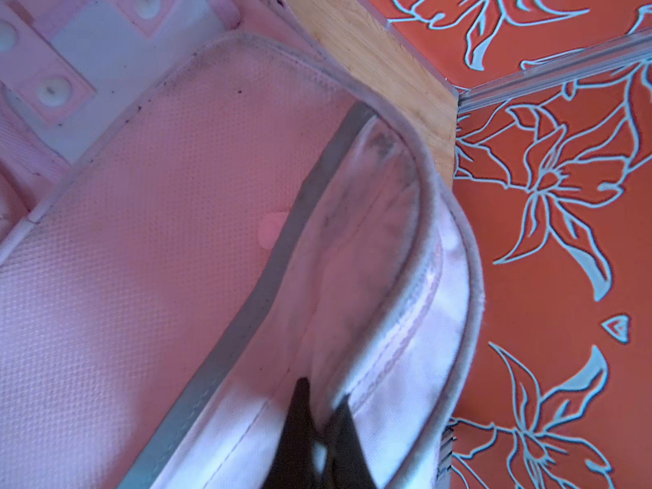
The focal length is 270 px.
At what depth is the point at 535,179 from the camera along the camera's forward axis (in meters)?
0.57

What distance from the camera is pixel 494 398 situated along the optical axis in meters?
0.61

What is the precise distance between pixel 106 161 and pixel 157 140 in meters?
0.03

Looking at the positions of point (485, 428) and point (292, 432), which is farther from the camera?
point (485, 428)

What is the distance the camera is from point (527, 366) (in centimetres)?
56.8

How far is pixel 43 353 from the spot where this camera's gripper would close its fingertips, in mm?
127

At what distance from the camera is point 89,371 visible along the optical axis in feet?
0.41

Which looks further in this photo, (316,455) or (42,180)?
(42,180)

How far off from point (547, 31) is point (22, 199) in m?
0.70

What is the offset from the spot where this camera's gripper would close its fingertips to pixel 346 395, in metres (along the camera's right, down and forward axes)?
(0.010, -0.008, -0.017)

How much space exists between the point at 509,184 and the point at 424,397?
2.114 feet

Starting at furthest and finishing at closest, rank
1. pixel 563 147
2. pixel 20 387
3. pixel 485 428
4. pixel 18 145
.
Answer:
pixel 485 428 → pixel 563 147 → pixel 18 145 → pixel 20 387

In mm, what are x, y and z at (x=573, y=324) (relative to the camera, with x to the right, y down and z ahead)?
(451, 136, 520)

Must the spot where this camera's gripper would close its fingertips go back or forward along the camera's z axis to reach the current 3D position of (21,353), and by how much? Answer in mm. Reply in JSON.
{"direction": "forward", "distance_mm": 23}

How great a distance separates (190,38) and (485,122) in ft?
2.23

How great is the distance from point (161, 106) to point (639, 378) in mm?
722

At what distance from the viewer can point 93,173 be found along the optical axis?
14.0 centimetres

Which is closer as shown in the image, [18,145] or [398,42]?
[18,145]

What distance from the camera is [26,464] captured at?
4.57 inches

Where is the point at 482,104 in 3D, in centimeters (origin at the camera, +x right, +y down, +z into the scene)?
(36.5, -30.8, 64.6)

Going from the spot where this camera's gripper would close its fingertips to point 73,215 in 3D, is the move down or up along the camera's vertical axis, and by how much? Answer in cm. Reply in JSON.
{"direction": "up", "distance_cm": 6.2}

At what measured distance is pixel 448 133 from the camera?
1.924 ft

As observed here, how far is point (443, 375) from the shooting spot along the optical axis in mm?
106

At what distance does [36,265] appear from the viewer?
0.416ft

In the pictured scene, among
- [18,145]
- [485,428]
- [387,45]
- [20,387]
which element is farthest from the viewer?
[485,428]

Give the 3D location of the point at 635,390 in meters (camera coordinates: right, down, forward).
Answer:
(0.494, 0.218, 0.463)

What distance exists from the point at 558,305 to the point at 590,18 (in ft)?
1.49
